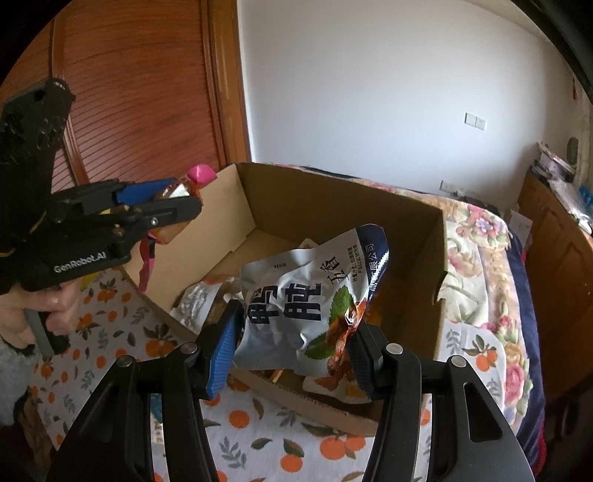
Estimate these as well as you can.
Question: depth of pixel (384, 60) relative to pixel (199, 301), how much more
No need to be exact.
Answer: 88 cm

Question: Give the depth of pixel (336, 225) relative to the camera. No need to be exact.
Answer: 31 cm

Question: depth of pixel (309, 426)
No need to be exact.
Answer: 17 cm

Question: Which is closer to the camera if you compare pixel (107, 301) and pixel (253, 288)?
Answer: pixel (253, 288)

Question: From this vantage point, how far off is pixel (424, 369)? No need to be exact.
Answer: 6 cm

